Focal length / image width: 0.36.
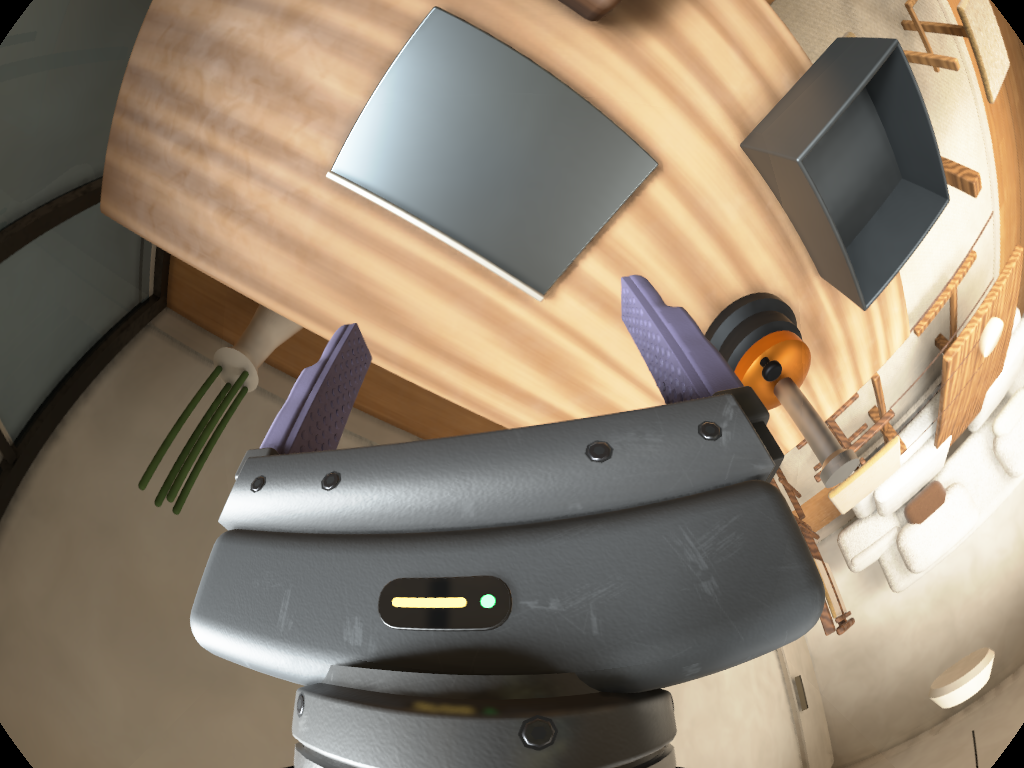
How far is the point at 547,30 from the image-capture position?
0.669 ft

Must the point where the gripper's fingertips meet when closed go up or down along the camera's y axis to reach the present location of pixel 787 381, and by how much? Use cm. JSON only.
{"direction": "down", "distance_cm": 2.5}

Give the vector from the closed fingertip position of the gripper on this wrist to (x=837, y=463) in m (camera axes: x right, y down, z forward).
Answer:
(0.309, 0.100, 0.092)

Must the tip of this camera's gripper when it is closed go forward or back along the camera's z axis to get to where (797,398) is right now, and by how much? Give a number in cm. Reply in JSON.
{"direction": "forward", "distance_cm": 16.4}

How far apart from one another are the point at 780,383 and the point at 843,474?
0.419 feet

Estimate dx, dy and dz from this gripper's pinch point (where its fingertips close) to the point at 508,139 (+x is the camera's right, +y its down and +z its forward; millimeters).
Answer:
(7, -175, 111)

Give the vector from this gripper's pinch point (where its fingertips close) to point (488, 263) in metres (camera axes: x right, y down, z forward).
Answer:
(-0.012, -0.084, 0.178)

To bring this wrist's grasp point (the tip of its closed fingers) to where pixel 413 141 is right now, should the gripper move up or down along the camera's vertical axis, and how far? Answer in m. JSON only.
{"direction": "up", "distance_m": 0.175}

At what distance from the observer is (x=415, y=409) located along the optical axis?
152.8cm

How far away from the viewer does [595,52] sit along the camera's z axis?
0.216m

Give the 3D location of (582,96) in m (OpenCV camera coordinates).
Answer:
(0.058, -0.237, 0.237)

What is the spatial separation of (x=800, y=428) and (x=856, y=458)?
76 millimetres

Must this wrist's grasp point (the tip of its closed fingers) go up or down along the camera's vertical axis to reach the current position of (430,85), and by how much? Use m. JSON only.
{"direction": "up", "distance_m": 0.213}

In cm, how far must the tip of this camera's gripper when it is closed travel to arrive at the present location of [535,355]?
27.0

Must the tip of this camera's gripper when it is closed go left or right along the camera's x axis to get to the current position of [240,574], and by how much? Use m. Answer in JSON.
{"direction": "left", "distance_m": 0.039}

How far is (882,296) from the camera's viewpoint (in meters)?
0.359

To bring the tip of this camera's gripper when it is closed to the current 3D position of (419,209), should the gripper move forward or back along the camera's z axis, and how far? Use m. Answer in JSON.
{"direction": "forward", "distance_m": 0.146}

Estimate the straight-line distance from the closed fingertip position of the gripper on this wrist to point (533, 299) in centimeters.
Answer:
23.2

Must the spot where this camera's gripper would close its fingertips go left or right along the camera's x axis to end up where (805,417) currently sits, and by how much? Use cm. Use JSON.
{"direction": "right", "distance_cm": 31.2}

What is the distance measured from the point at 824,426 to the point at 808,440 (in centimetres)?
2.3
